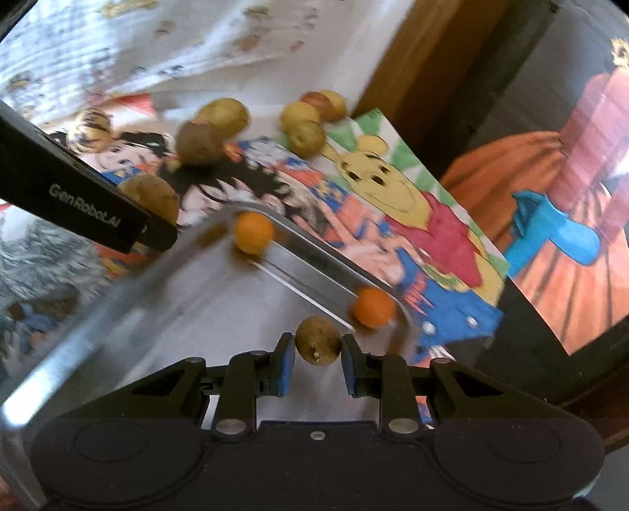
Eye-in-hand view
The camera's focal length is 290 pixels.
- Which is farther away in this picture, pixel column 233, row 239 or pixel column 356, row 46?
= pixel column 356, row 46
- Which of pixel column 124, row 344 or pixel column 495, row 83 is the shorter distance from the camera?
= pixel column 124, row 344
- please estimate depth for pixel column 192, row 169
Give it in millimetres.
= 275
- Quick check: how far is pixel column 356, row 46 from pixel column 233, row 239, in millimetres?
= 469
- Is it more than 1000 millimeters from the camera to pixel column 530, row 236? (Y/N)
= N
